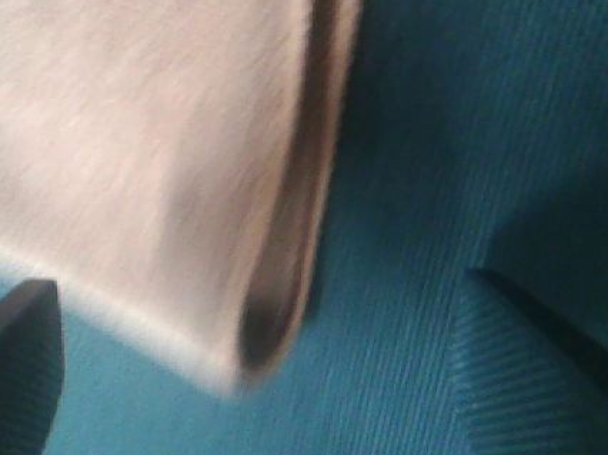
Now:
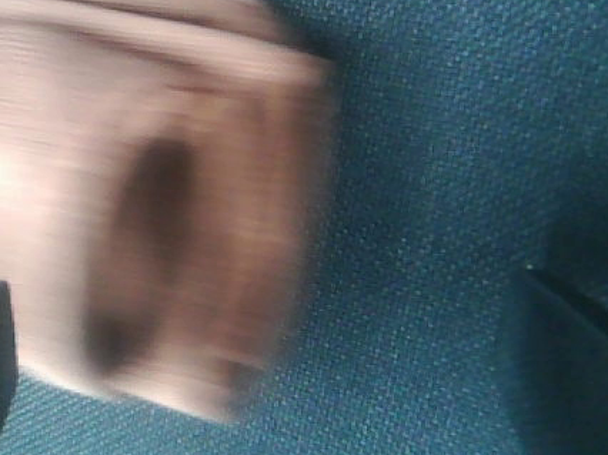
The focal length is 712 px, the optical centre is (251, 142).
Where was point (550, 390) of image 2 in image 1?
on the gripper
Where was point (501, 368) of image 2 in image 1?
on the gripper
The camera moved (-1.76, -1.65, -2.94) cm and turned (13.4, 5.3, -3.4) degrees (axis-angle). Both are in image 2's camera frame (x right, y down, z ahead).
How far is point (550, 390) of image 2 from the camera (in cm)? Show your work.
Match in image 1: it moves with the camera, so can't triangulate
Estimated depth ≈ 10.3 cm
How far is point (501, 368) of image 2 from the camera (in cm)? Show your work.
Match in image 1: it moves with the camera, so can't triangulate
Estimated depth ≈ 12.1 cm
